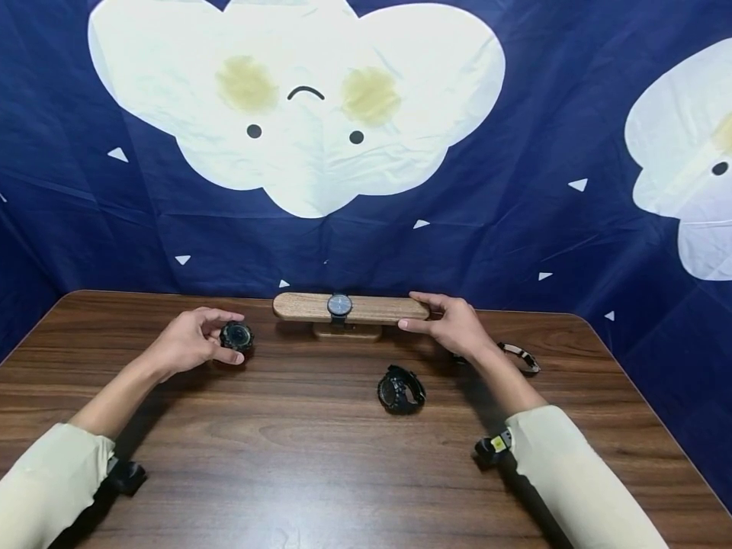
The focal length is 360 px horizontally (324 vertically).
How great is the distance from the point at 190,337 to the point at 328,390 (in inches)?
8.71

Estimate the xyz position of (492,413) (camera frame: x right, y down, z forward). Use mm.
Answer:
(189, 233, 553)

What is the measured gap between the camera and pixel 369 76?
0.414 metres

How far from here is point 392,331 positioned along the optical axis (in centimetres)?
66.0

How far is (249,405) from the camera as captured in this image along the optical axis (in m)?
0.508

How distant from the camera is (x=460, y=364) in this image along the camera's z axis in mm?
629

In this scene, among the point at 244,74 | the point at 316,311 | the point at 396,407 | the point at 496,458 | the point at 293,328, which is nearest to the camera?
the point at 244,74

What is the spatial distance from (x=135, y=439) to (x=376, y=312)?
0.385m

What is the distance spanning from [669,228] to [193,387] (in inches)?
30.36

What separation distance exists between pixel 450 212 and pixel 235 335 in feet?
1.285

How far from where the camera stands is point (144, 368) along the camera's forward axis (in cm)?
41.0

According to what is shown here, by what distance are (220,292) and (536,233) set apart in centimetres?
57.3

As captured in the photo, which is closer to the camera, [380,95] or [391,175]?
[380,95]

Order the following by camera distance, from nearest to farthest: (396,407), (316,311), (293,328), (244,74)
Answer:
(244,74), (396,407), (316,311), (293,328)

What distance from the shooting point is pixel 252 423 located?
1.602 ft

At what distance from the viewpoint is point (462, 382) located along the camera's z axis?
598 millimetres

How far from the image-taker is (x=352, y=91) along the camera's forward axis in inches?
16.81

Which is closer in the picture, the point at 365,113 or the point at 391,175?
the point at 365,113

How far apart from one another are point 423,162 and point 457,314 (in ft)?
0.791

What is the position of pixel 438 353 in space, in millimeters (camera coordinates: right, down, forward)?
(127, 154, 637)

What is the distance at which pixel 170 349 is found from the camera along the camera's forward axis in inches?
17.28

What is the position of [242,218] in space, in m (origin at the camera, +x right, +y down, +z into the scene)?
(-0.191, -0.096, 0.541)

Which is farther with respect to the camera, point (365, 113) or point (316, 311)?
point (316, 311)
